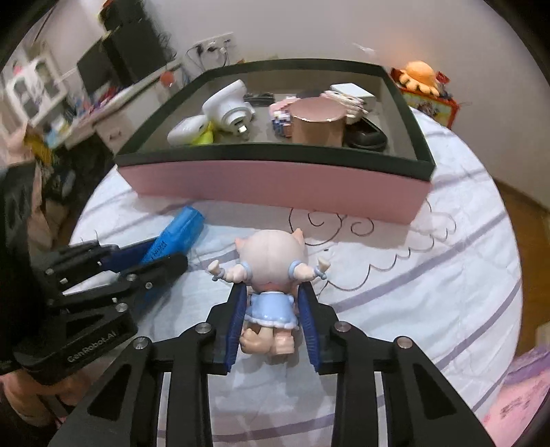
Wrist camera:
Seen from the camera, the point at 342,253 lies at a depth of 14.0 centimeters.
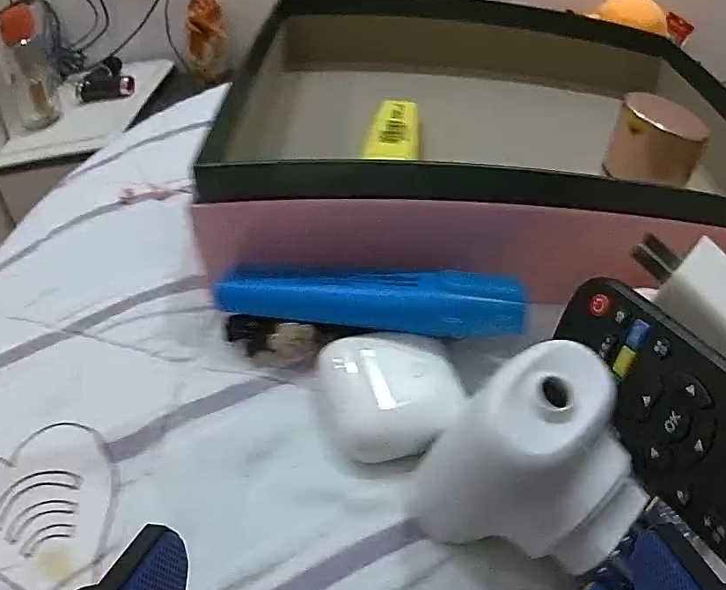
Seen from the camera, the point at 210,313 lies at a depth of 20.0 centimeters.
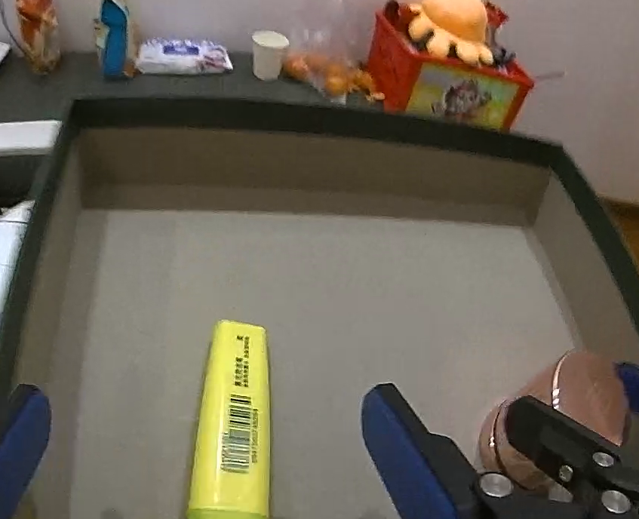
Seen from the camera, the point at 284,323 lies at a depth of 20.0 centimeters.
